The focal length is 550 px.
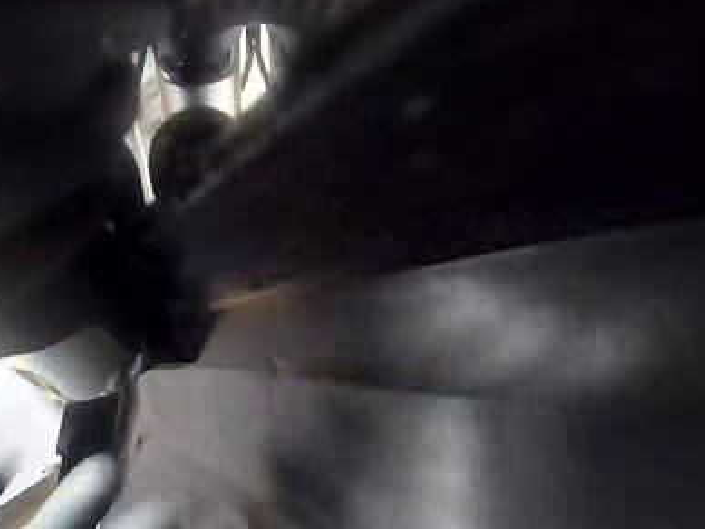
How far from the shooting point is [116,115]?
0.191 feet

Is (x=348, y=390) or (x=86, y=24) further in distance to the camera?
(x=348, y=390)

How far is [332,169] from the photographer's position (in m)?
0.062

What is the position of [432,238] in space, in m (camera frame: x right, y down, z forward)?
(0.009, -0.003, 0.064)

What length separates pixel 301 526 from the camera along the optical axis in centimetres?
8.2

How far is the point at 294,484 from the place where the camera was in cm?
8.2

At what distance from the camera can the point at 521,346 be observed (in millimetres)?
61

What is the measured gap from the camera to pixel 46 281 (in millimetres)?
64

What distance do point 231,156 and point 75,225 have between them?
2.0 centimetres

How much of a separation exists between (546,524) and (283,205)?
4.5 centimetres

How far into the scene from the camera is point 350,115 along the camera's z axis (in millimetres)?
55

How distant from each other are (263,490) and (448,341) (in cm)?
4.3

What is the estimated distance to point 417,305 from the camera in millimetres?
68

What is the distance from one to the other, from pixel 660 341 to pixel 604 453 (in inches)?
0.46

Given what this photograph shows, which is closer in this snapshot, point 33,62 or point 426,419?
point 33,62

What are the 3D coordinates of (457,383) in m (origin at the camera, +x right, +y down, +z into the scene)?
(0.012, 0.014, 0.066)

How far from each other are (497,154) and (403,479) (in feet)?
0.134

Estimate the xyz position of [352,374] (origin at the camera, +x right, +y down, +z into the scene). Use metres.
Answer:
(0.000, 0.015, 0.076)

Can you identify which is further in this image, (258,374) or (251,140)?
(258,374)

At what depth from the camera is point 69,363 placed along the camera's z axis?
0.083 meters
